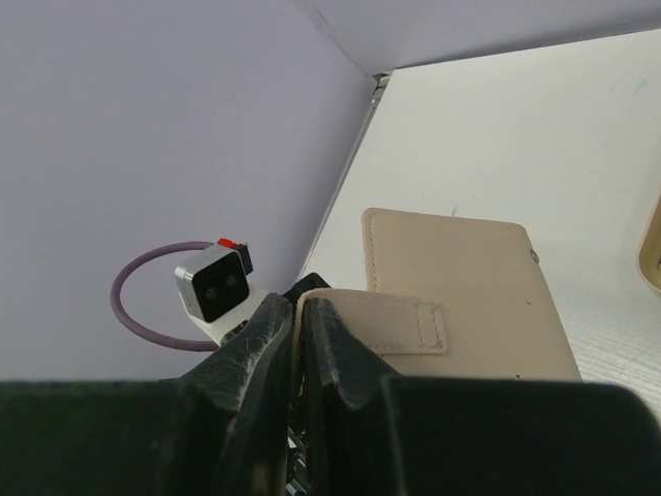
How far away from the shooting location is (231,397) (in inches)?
2.47

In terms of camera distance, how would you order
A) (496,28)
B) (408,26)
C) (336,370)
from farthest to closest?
(408,26) > (496,28) > (336,370)

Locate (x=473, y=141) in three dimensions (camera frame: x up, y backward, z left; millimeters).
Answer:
(158, -666, -209)

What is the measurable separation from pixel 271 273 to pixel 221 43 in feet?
1.373

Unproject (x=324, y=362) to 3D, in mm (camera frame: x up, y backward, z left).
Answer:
(-22, -87, 1)

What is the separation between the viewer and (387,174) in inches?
30.26

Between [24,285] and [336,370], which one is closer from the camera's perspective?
[336,370]

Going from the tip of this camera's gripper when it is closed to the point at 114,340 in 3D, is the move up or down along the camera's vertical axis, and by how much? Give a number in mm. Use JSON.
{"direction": "down", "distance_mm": 133}

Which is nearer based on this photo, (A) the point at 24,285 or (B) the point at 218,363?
(B) the point at 218,363

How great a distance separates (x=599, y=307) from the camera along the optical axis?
0.472m

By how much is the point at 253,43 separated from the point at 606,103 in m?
0.544

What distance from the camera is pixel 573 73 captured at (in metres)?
0.590

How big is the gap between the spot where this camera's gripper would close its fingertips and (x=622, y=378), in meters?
0.421

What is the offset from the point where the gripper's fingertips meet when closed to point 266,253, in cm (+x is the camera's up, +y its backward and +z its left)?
(0.7, -70.6, 11.3)

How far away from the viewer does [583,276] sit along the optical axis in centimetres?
49.4

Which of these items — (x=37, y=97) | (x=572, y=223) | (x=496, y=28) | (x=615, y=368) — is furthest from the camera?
(x=496, y=28)

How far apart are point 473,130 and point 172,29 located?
48.8 centimetres

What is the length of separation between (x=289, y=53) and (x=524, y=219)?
1.683ft

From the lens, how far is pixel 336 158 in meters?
0.917

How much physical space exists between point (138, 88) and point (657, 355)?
2.391 feet

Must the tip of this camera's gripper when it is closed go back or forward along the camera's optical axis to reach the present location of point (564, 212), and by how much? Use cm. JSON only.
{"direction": "forward", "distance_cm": 38.4}

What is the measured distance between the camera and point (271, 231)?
852mm

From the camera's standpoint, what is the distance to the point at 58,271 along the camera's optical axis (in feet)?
2.092

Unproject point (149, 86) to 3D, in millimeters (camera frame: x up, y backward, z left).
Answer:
(251, -672, 282)

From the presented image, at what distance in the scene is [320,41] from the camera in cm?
84.7

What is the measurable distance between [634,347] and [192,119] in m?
0.667
